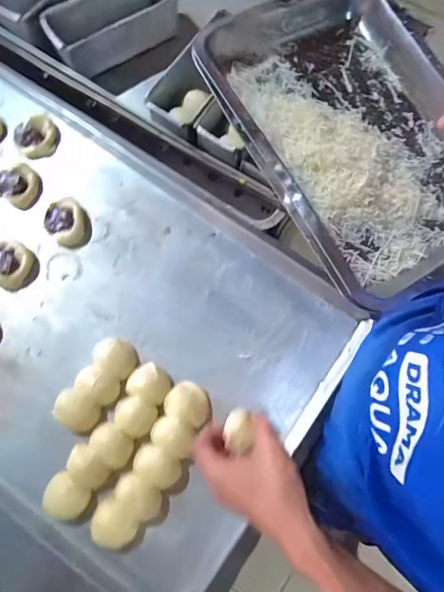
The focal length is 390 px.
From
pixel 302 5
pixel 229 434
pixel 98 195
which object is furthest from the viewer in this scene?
pixel 98 195

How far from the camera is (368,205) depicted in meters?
0.41

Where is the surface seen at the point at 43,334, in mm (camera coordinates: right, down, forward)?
(-242, 52, 531)

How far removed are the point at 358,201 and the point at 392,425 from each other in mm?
222

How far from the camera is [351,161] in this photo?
1.372ft

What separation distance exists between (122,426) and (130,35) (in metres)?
0.60

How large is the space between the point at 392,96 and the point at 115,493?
58.2 cm

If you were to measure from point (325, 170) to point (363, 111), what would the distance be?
113 millimetres

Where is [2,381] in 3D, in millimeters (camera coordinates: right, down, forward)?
(-285, 111, 509)

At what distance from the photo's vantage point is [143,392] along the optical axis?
0.49 metres

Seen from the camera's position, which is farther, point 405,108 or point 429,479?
point 405,108

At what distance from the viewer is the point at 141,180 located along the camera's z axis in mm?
591

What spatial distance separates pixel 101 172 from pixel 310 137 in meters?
0.33

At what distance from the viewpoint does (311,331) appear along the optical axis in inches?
20.85

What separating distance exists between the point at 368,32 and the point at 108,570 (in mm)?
711

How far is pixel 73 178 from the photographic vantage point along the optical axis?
23.18 inches

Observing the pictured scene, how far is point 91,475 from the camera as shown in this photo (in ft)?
1.55

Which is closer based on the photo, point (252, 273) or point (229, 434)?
point (229, 434)

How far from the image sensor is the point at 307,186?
1.361 ft

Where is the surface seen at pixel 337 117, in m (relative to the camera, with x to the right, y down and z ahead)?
(0.132, -0.203, 0.446)

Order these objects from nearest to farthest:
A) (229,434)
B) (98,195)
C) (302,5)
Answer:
(229,434) → (302,5) → (98,195)

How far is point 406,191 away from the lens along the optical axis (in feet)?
1.41

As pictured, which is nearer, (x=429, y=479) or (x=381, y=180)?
(x=429, y=479)
